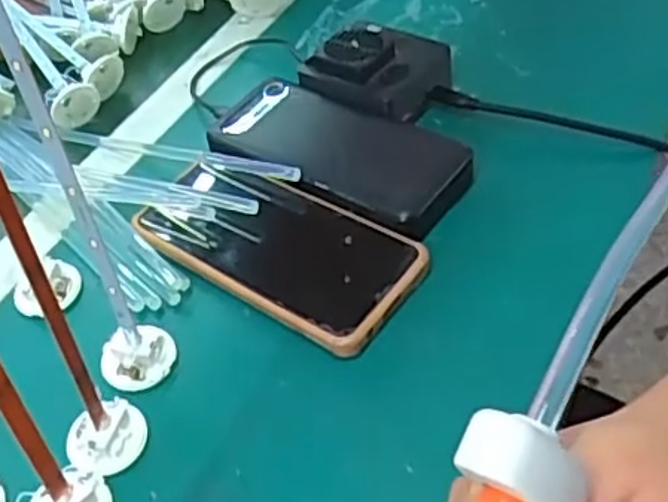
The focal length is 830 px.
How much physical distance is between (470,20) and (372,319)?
29.1cm

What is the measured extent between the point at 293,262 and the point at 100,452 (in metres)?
0.14

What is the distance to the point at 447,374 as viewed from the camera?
1.381 feet

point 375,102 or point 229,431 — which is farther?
point 375,102

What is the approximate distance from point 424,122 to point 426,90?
21 mm

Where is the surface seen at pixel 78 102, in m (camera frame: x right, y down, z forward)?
(-0.181, -0.105, 0.569)

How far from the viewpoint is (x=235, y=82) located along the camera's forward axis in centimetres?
58.0

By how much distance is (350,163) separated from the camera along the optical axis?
490 millimetres

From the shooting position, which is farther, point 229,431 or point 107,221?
point 107,221

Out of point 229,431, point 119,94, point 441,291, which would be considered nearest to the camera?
point 229,431

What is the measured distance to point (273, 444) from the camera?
1.311 ft

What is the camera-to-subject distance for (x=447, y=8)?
0.63 meters

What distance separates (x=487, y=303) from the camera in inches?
17.77

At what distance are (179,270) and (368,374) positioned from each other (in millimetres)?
126

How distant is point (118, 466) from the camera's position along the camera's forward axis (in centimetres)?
38.8

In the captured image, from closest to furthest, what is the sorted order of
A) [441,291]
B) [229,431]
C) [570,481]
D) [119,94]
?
[570,481]
[229,431]
[441,291]
[119,94]

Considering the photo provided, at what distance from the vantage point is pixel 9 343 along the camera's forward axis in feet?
1.54

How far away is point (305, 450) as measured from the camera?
396mm

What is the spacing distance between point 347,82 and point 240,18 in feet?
0.53

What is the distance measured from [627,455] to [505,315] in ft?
0.63

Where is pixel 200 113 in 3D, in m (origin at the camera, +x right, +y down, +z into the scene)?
(-0.091, -0.093, 0.556)

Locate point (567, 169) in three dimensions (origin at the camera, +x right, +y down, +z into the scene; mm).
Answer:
(133, -48, 502)
